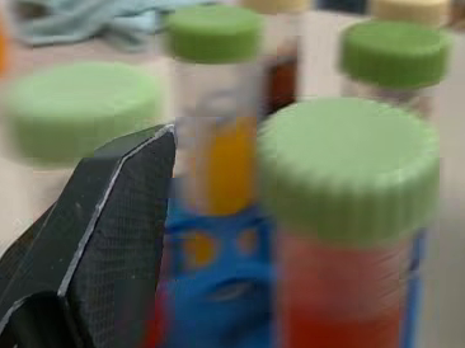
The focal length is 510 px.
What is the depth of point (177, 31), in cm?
17.0
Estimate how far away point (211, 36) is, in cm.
16.5
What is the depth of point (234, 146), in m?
0.186
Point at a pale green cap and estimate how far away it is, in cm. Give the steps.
Position in the image: (348, 165)
Edges: (259, 172), (438, 172)
Size in pixels = 438 - 259 = 179 px
Real size ≈ 3.1 cm
Distance from the camera = focal length * real size / size in pixels = 510 * 3.1 / 179 = 8.8 cm
